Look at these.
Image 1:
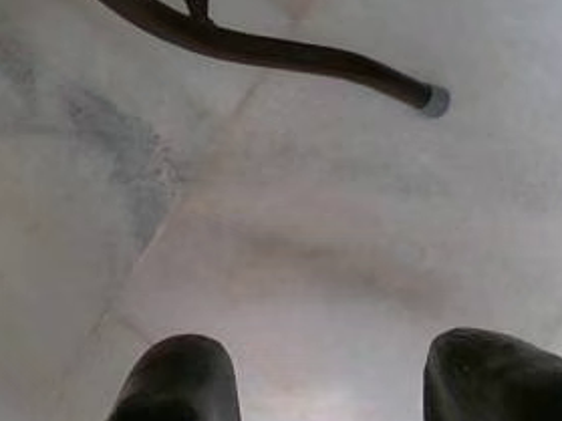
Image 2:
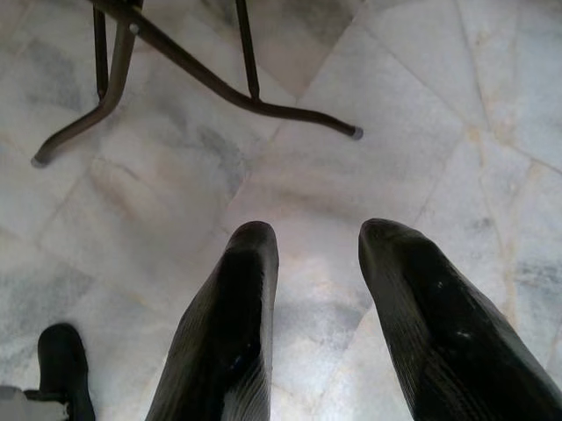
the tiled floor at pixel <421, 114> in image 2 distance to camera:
76 cm
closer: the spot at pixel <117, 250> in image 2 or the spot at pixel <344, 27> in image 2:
the spot at pixel <117, 250> in image 2
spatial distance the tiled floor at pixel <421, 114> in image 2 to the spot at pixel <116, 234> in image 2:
67 cm
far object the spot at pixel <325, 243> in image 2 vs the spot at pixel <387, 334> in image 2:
the spot at pixel <325, 243> in image 2
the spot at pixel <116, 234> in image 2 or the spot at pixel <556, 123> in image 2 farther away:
the spot at pixel <556, 123> in image 2
